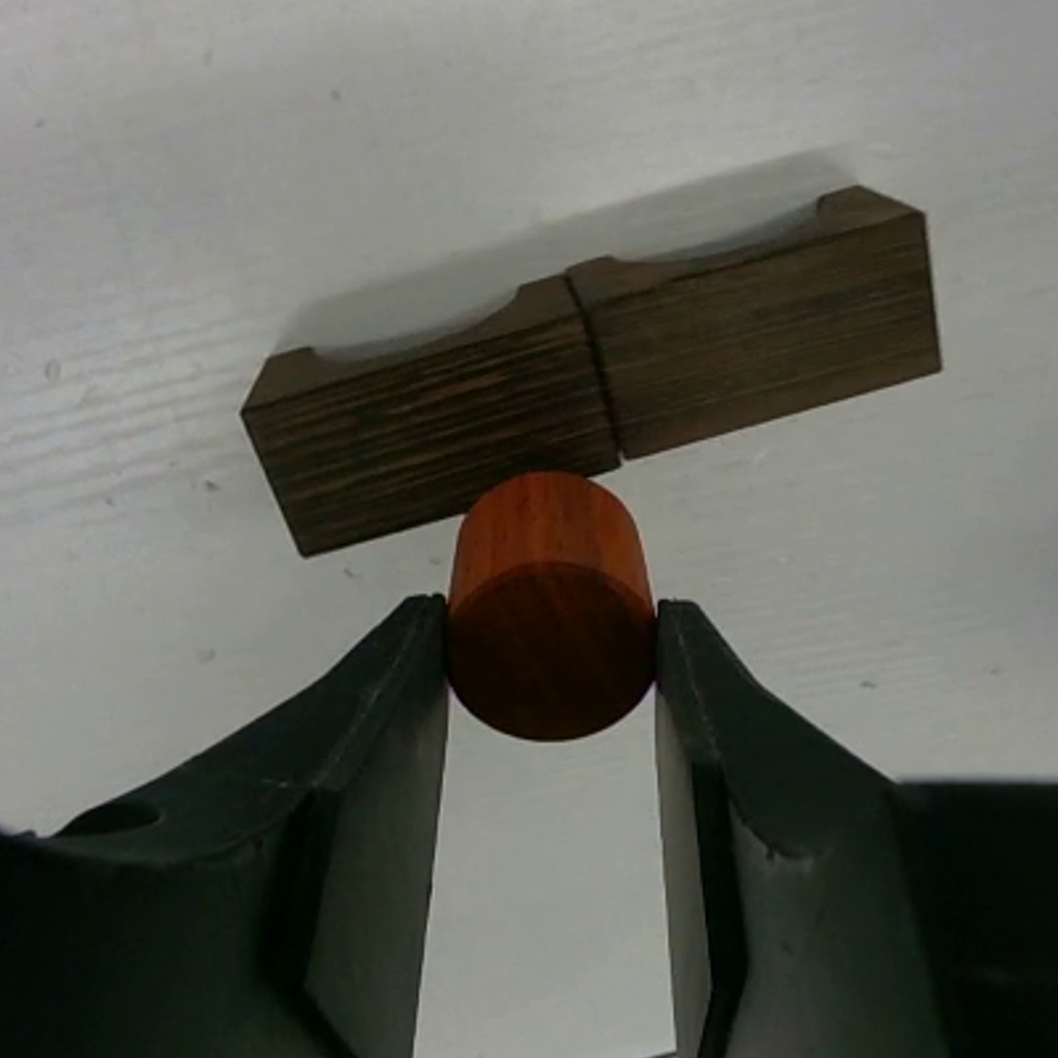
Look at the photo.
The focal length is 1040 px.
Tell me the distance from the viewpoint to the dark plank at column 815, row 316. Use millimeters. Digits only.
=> 181
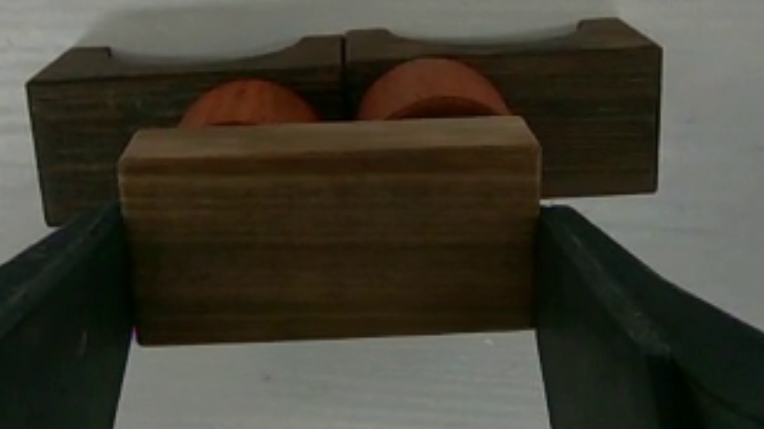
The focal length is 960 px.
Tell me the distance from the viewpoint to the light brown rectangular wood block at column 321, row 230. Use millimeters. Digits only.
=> 139
